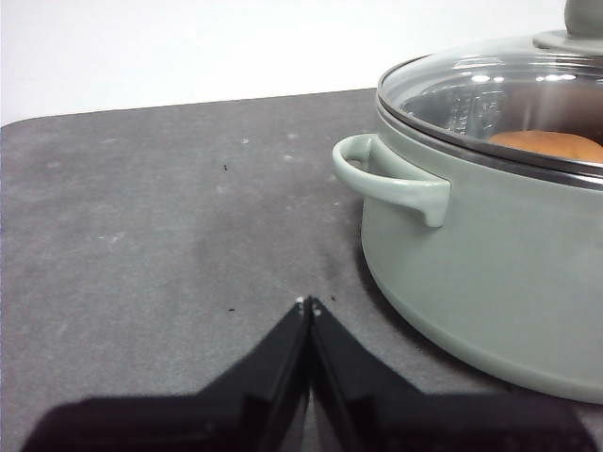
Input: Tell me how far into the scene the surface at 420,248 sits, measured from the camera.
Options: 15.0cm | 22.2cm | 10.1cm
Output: 22.2cm
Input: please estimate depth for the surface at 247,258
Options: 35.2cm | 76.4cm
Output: 35.2cm
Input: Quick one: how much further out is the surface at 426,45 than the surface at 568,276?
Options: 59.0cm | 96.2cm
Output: 59.0cm
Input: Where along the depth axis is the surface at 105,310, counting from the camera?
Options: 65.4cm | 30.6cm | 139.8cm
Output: 30.6cm
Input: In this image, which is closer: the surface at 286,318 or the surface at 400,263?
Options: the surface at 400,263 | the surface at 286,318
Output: the surface at 286,318
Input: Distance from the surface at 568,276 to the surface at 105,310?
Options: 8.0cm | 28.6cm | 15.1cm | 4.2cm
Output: 28.6cm
